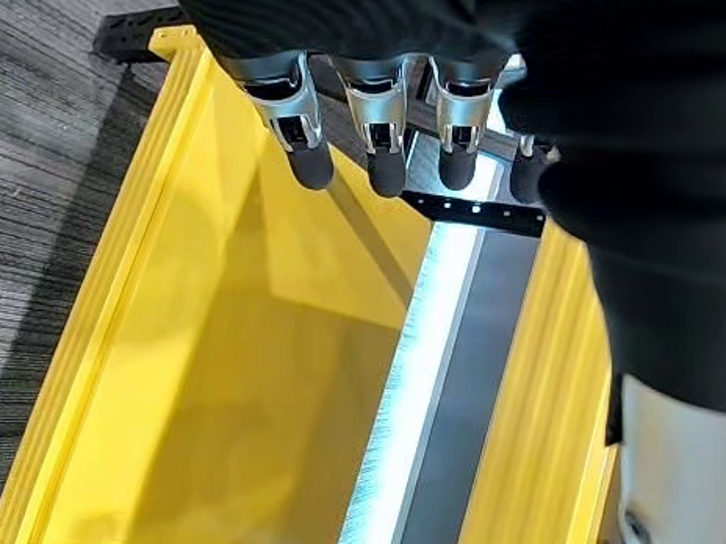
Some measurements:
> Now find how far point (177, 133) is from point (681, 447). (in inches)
14.5 in.
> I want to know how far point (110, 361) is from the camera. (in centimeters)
34.1 cm.
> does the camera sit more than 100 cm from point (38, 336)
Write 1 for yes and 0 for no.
0
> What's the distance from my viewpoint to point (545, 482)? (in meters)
0.168 m.
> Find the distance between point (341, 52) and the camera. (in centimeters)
9.2 cm.
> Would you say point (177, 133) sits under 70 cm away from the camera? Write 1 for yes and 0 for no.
1
